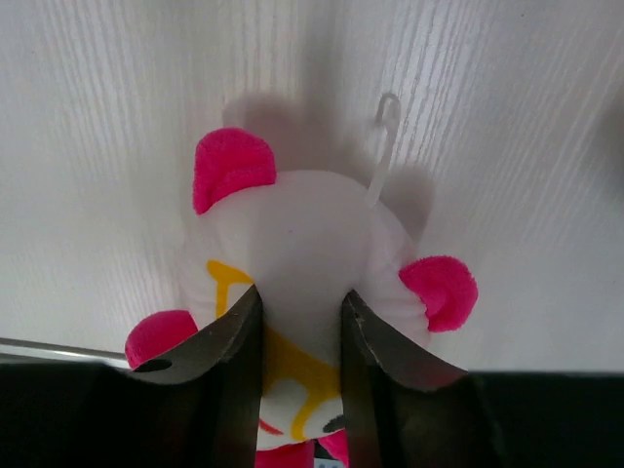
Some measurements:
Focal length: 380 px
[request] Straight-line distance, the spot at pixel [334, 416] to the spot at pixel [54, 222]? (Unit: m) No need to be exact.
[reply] It's about 0.17 metres.
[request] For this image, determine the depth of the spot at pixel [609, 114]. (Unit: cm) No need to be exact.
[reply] The depth is 15 centimetres.
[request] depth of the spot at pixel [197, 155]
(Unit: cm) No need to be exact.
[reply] Somewhere near 14 centimetres.
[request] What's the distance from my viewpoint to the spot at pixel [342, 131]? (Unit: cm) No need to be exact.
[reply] The spot at pixel [342, 131] sits about 16 centimetres away.
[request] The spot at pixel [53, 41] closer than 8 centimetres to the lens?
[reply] no
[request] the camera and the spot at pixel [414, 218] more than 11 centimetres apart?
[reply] yes
